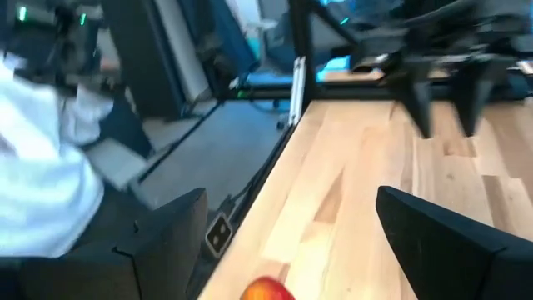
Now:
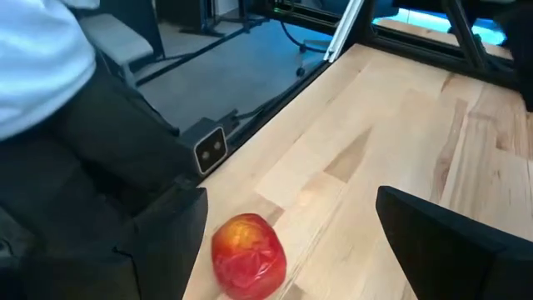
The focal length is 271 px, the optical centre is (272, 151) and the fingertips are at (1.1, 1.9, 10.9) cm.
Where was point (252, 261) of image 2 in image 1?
out of view
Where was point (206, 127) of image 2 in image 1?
[211, 217]
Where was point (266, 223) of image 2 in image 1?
[277, 281]
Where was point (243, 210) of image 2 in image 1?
[256, 275]
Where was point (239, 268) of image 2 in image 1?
out of view
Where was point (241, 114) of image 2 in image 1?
[234, 196]
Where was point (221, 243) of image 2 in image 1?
out of view
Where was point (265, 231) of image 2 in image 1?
[277, 288]
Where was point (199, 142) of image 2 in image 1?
[208, 232]
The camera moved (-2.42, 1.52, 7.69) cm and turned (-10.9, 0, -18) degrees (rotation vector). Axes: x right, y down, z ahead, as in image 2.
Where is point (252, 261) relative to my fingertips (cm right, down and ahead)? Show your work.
Match in image 1: out of view, so can't triangulate
Estimated depth: about 18.9 cm
Right of the camera = (x - centre x) * depth / focal length = (252 - 272) * 18.9 / 271 = -1.4 cm
Down from the camera = (y - centre y) * depth / focal length = (261 - 151) * 18.9 / 271 = 7.7 cm
Offset = (right, down, depth) - fingertips = (-1.4, 7.7, 18.9) - (1.1, 1.9, 10.9) = (-2.5, 5.8, 8.0) cm
Between the fingers? no
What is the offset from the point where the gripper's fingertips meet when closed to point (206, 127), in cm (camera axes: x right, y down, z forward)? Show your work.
Match in image 1: (211, 217)
Lens distortion: small, but there's too little parallax to triangulate reliably
Estimated depth: about 28.7 cm
Right of the camera = (x - centre x) * depth / focal length = (206 - 272) * 28.7 / 271 = -7.0 cm
Down from the camera = (y - centre y) * depth / focal length = (127 - 151) * 28.7 / 271 = -2.5 cm
Offset = (right, down, depth) - fingertips = (-7.0, -2.5, 28.7) - (1.1, 1.9, 10.9) = (-8.1, -4.4, 17.8) cm
Between the fingers? no
